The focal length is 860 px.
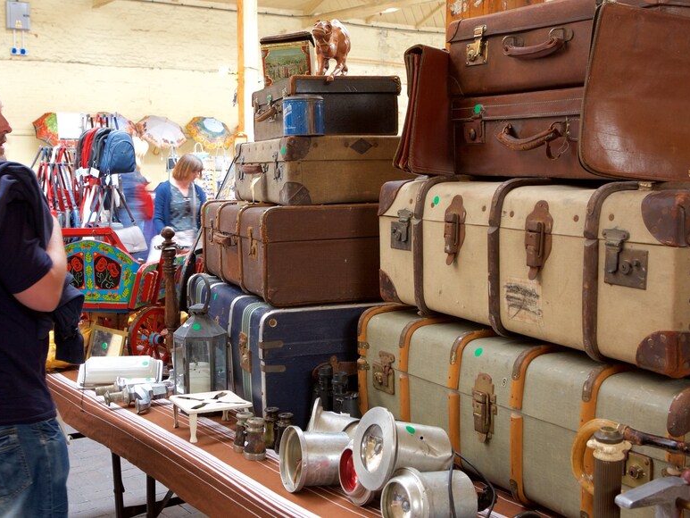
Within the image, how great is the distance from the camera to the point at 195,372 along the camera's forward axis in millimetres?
3360

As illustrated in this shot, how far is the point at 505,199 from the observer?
235 cm

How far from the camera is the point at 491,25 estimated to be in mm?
2556

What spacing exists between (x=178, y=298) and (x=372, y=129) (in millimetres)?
1340

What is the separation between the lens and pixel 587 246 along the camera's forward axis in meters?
2.06

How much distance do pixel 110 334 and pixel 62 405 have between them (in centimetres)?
50

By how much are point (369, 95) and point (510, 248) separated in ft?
4.02

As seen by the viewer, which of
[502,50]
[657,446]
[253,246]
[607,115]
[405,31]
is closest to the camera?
[657,446]

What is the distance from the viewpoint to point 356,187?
328 cm

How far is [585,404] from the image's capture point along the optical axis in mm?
2023

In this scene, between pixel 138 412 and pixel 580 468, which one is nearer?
pixel 580 468

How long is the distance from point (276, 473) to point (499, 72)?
4.57 ft

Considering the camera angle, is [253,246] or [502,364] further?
[253,246]

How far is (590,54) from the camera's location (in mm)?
2061

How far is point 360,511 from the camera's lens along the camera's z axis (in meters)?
2.32

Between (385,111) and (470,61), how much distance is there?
2.53 ft

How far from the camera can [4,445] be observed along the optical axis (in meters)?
2.15

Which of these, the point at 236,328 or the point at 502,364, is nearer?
the point at 502,364

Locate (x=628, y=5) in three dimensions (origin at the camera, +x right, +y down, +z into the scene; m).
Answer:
(0.67, -0.60, 2.04)

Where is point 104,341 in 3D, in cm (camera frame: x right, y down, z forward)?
(-119, 41, 421)

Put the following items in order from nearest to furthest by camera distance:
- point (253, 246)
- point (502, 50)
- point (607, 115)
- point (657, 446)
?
point (657, 446), point (607, 115), point (502, 50), point (253, 246)

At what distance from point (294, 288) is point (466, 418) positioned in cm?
92

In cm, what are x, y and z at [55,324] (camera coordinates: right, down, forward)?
(-82, 19, 241)
